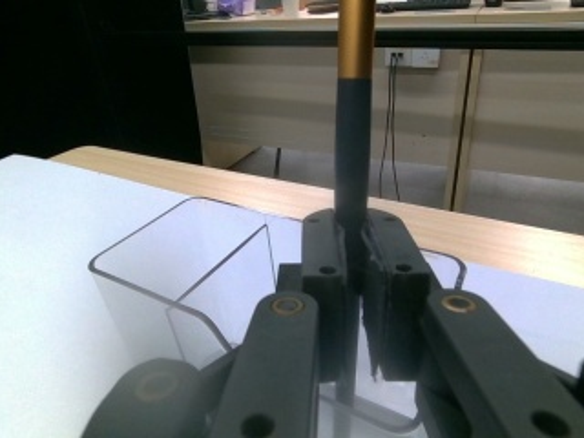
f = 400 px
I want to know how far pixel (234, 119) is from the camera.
Depth: 69.8 in.
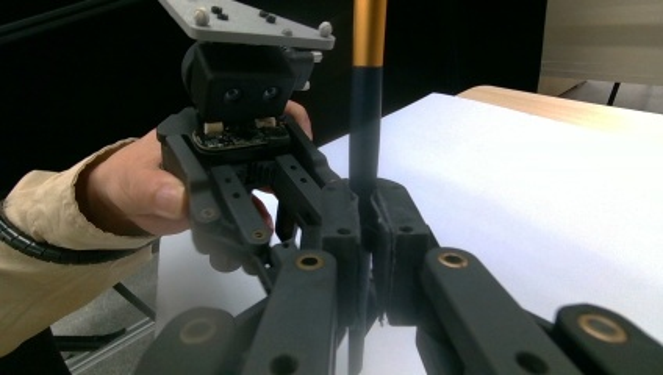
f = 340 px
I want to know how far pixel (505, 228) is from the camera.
Depth: 11.6 in.
